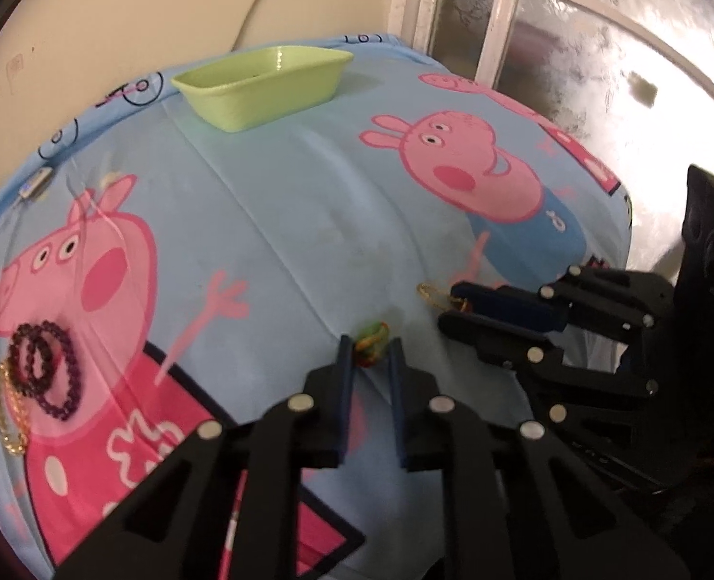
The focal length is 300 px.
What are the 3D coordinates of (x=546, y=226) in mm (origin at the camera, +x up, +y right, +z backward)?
(49, 148, -194)

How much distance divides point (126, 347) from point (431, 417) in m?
0.147

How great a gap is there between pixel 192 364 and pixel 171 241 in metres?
0.084

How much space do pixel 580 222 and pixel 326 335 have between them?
237mm

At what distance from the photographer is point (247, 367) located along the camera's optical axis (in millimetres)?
121

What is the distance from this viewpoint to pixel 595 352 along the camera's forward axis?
140mm

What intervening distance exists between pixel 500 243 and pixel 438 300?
7.0 centimetres

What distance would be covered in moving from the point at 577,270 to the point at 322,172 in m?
0.176

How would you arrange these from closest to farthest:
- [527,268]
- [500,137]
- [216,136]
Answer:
[527,268] → [216,136] → [500,137]

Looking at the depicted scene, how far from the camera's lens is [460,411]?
74 mm

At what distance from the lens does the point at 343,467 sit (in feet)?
0.337

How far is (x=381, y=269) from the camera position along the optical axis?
15.6cm

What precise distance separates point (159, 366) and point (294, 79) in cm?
25.0

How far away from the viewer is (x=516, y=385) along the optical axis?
0.424ft

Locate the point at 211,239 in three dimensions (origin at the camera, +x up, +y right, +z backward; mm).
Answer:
(30, -87, -160)

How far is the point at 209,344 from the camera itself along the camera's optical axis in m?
0.125

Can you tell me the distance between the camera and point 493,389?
0.127 meters

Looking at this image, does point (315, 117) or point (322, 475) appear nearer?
point (322, 475)

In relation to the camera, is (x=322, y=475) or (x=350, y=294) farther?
(x=350, y=294)

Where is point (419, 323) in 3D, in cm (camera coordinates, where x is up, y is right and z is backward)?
(-1.6, 3.0, -14.2)

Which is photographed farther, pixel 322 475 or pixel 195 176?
pixel 195 176

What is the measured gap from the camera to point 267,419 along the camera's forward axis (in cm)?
7.2

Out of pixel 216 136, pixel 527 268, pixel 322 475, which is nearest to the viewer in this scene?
pixel 322 475
